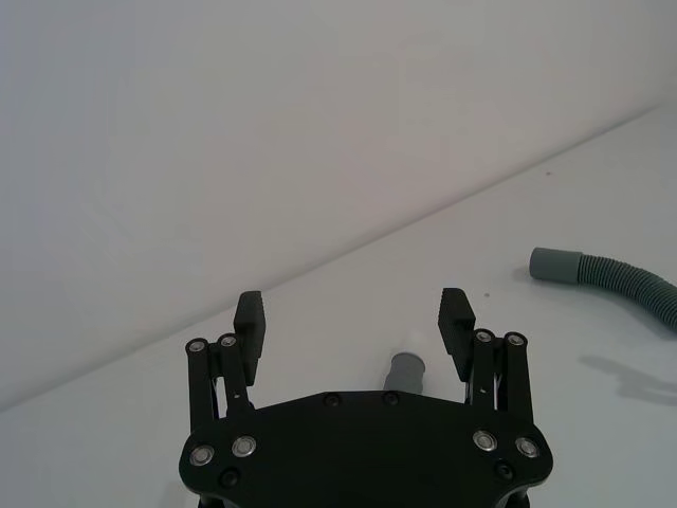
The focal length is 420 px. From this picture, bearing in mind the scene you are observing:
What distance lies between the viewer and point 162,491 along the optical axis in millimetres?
249

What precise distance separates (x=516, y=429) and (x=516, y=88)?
51.5cm

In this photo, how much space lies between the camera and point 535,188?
19.91 inches

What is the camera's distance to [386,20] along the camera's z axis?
1.207ft

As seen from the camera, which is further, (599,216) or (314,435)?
(599,216)

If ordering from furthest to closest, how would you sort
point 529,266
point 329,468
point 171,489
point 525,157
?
1. point 525,157
2. point 529,266
3. point 171,489
4. point 329,468

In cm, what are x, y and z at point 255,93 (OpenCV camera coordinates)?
(-6.6, -13.0, 33.2)

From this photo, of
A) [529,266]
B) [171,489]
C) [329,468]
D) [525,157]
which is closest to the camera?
[329,468]

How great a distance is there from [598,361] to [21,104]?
41.6cm

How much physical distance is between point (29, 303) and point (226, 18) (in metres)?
0.262

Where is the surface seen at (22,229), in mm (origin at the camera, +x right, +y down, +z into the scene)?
(-224, -19, 293)

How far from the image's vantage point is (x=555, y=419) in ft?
0.813

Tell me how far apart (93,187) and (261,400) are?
0.197m

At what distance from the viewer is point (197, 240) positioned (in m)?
0.360

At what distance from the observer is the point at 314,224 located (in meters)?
0.421

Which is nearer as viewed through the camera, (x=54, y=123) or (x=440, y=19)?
(x=54, y=123)

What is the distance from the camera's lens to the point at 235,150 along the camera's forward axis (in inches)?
13.53

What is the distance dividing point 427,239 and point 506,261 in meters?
0.083

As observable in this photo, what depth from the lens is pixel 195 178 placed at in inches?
13.24

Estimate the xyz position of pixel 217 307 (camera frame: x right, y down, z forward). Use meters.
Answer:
(-0.116, 0.050, 0.402)

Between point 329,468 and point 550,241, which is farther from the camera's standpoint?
point 550,241

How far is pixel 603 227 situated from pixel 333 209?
0.274 meters

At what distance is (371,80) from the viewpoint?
1.267ft
